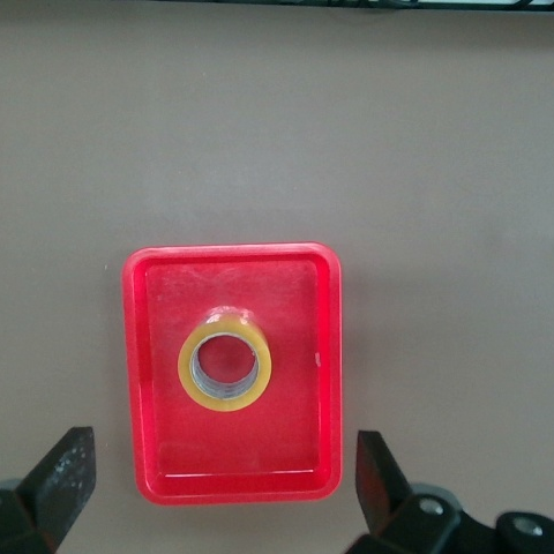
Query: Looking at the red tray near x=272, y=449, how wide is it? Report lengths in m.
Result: 0.264
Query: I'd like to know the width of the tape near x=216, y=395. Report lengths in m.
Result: 0.110
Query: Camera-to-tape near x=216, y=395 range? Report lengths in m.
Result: 0.547
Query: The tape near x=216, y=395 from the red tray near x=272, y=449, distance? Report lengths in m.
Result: 0.122
